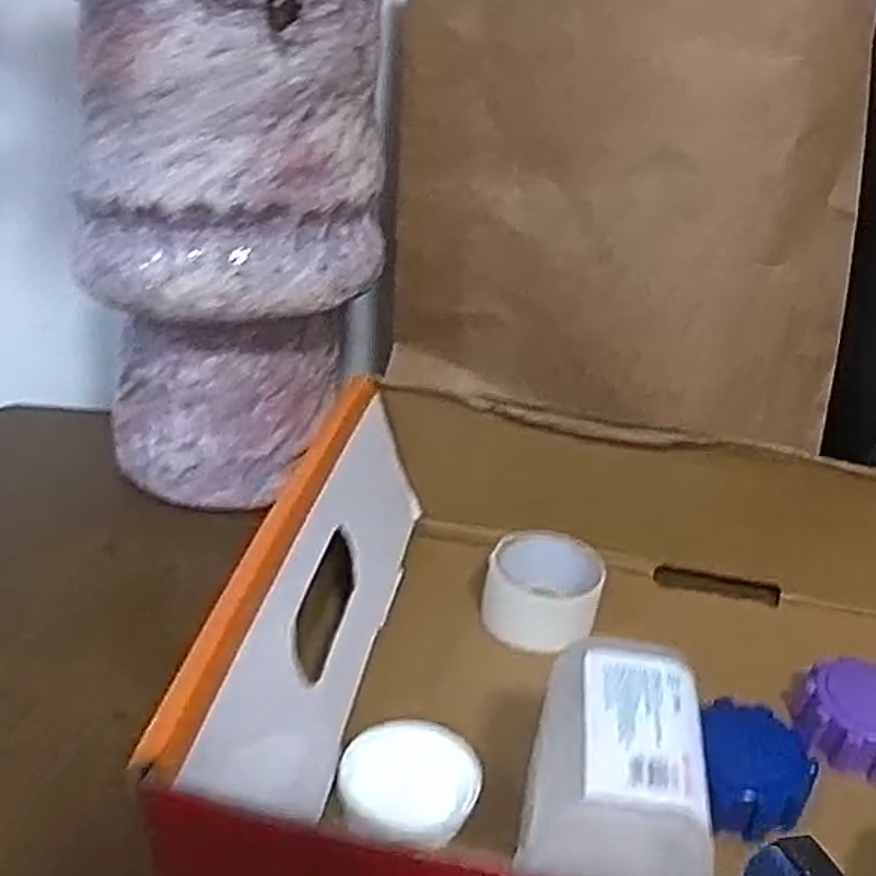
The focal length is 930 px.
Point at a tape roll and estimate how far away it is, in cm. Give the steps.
Location: (544, 590)
Endpoints: (484, 579), (598, 607)
Span in the image = √((598 − 484)² + (607 − 579)²) = 117 px
True span ≈ 4.3 cm
Distance from the camera = focal length × true span / span in the image = 930 × 4.3 / 117 = 34.2 cm
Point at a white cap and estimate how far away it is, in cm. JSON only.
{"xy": [411, 780], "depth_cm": 26.0}
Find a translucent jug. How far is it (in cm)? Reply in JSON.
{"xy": [623, 765], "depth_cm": 19.9}
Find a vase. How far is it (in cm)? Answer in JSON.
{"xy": [225, 215], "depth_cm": 31.6}
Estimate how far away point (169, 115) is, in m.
0.297
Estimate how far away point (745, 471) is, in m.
0.347
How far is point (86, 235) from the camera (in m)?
0.344
